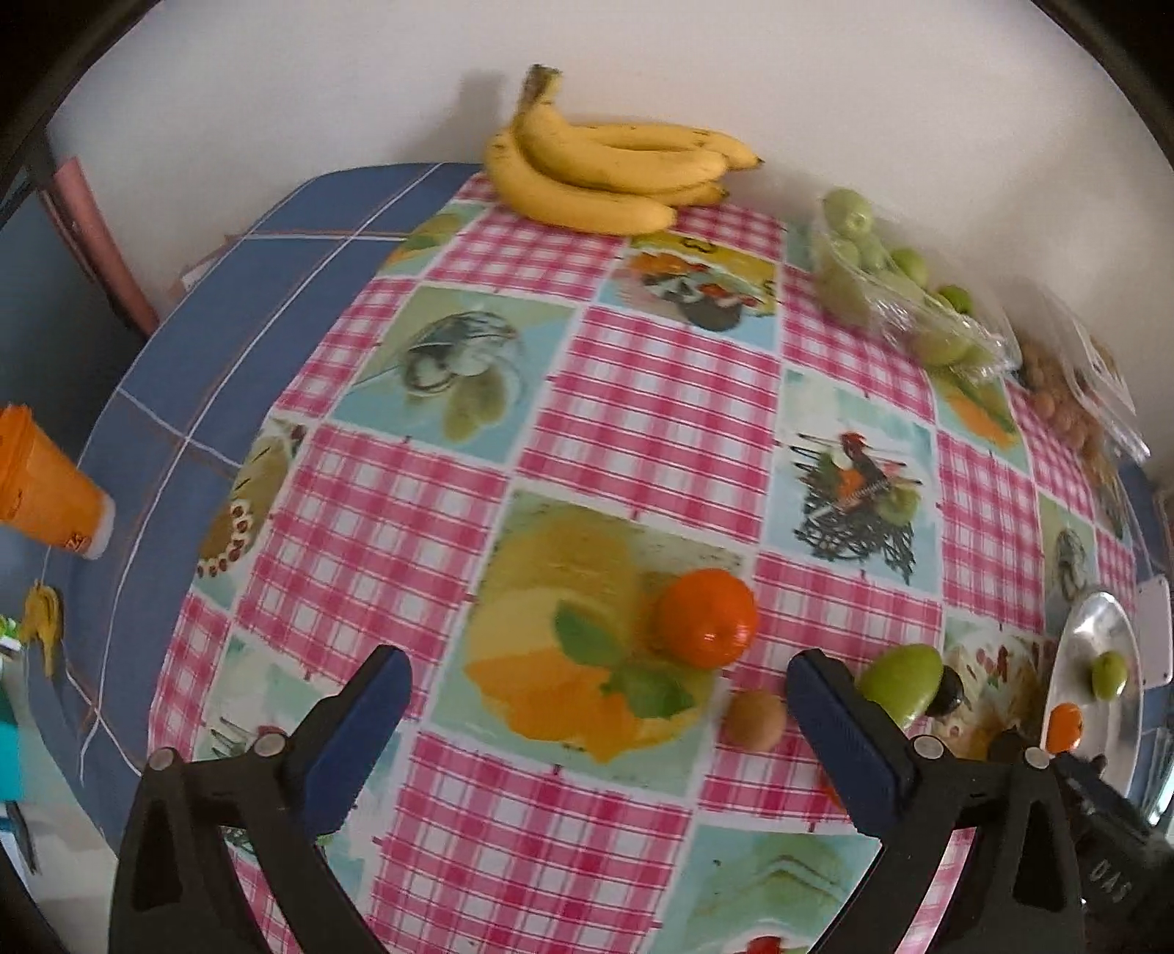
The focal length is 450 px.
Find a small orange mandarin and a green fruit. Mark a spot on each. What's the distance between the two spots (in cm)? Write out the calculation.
Small orange mandarin: pixel (706, 617), depth ~ 16.3 cm
Green fruit: pixel (902, 680), depth ~ 15.6 cm
Difference across the image ~ 9.9 cm
Depth difference = 16.3 - 15.6 = 0.7 cm
Straight-line distance = sqrt(difference across the image**2 + depth difference**2) = sqrt(9.9**2 + 0.7**2) = 9.9 cm
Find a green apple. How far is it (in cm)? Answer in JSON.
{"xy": [907, 260], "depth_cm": 26.7}
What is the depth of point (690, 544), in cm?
20.8
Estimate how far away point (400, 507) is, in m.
0.209
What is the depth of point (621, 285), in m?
0.271
